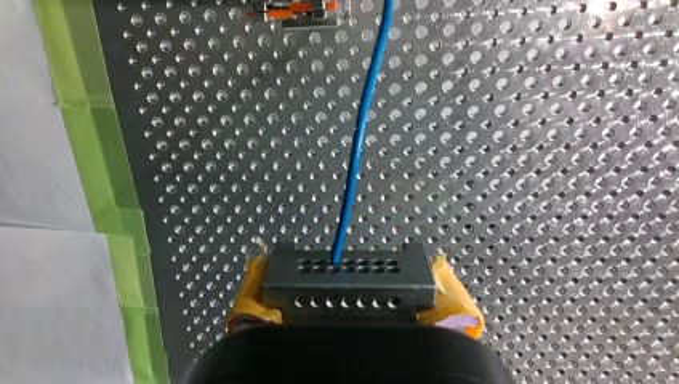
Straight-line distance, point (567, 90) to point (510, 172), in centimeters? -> About 7.4 centimeters, straight-line.
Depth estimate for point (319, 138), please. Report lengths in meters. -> 0.397 meters, roughly.
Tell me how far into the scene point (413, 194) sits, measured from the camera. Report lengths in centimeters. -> I'd say 40.6 centimeters.
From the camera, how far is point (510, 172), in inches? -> Point (510, 172) sits about 15.5 inches away.
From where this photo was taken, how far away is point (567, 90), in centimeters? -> 36.1 centimeters from the camera.
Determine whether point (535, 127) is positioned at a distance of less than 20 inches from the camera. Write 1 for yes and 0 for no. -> 1
